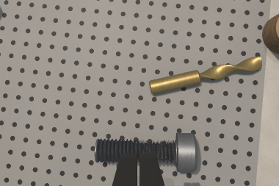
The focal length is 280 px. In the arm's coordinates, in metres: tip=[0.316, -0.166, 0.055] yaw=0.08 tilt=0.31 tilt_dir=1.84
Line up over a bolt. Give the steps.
Bolt: at (167, 151)
Going straight down, the gripper lands at: (148, 124)
Error right in the picture ≈ 0.016 m
Error up in the picture ≈ -0.018 m
Picture right, in the arm's axes = (cos(yaw), sin(yaw)) = (cos(0.08), sin(0.08)) = (0.997, 0.080)
Picture up, in the arm's axes = (-sin(yaw), cos(yaw)) = (-0.080, 0.997)
Move = error right * picture right + error up * picture up = 0.016 * (0.997, 0.080) + (-0.018) * (-0.080, 0.997) = (0.017, -0.017) m
New position = tip + move = (0.316, -0.166) + (0.017, -0.017) = (0.333, -0.183) m
Length of the move = sqrt(0.017^2 + (-0.017)^2) = 0.024 m
Already lined up (within 0.02 m)? 0.024 >= 0.02, so no
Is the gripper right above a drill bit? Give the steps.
Drill bit: at (197, 77)
Going straight down, the gripper lands at: (148, 124)
Error right in the picture ≈ 0.042 m
Error up in the picture ≈ 0.042 m
Picture right, in the arm's axes = (cos(yaw), sin(yaw)) = (cos(0.08), sin(0.08)) = (0.997, 0.080)
Picture up, in the arm's axes = (-sin(yaw), cos(yaw)) = (-0.080, 0.997)
Move = error right * picture right + error up * picture up = 0.042 * (0.997, 0.080) + 0.042 * (-0.080, 0.997) = (0.039, 0.045) m
New position = tip + move = (0.316, -0.166) + (0.039, 0.045) = (0.355, -0.121) m
Length of the move = sqrt(0.039^2 + 0.045^2) = 0.060 m
Lined up (within 0.02 m)? 0.060 >= 0.02, so no
